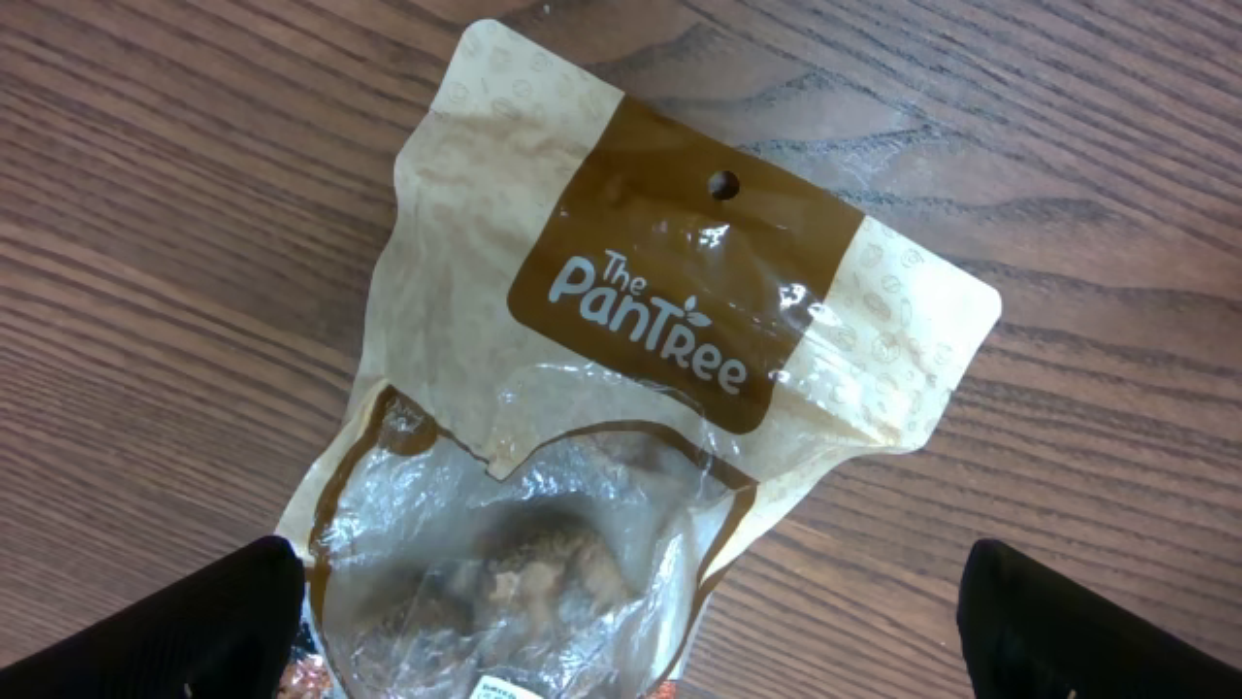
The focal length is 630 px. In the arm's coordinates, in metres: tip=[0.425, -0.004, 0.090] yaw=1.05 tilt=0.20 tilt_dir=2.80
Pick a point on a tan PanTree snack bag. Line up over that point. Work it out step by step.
Tan PanTree snack bag: at (662, 336)
Spot straight below the gripper: (628, 417)
Gap right in the picture ≈ 0.007 m
Gap up in the picture ≈ 0.021 m
Picture right, in the arm's axes = (cos(yaw), sin(yaw)) = (cos(1.05), sin(1.05)) = (0.498, 0.867)
Picture up, in the arm's axes = (-sin(yaw), cos(yaw)) = (-0.867, 0.498)
Move = gap right × picture right + gap up × picture up = 0.007 × (0.498, 0.867) + 0.021 × (-0.867, 0.498) = (-0.015, 0.017) m
Target = tip + move = (0.425, -0.004) + (-0.015, 0.017) = (0.410, 0.013) m
Distance to move = √((-0.015)² + 0.017²) = 0.023 m
Lined up already (within 0.02 m)? 0.023 ≥ 0.02, so no
